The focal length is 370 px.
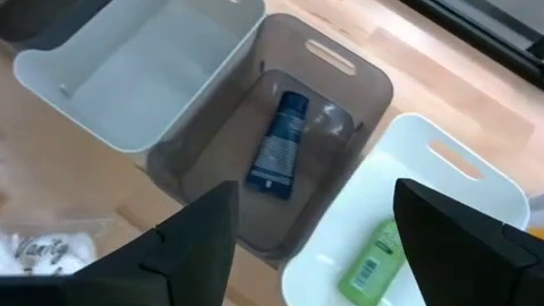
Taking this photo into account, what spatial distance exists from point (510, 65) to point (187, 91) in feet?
1.28

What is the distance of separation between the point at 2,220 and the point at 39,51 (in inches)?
6.05

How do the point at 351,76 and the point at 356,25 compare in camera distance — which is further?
the point at 356,25

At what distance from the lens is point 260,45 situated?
0.36 meters

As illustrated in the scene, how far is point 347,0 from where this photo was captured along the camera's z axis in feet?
1.49

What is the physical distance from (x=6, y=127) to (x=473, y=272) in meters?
0.42

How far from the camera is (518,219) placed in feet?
0.99

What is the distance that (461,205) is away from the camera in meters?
0.09

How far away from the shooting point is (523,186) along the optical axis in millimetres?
393

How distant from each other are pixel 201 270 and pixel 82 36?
0.34m

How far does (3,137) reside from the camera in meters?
0.36

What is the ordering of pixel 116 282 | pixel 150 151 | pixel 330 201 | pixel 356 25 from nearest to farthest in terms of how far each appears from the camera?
pixel 116 282 → pixel 150 151 → pixel 330 201 → pixel 356 25

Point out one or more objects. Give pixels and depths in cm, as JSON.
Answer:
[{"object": "white tray", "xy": [461, 168], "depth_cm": 33.4}, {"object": "green bottle", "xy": [374, 264], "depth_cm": 32.4}, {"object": "dark blue tube", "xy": [278, 145], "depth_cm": 36.2}, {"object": "grey tray", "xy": [354, 77], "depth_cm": 35.6}]

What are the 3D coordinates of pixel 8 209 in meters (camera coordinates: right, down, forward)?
(-0.237, 0.050, 0.344)

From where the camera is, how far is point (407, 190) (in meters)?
0.11

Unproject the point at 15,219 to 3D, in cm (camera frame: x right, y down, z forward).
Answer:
(-22.9, 5.9, 34.2)

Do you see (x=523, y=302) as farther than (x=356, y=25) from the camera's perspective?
No

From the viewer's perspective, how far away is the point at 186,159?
1.190 feet
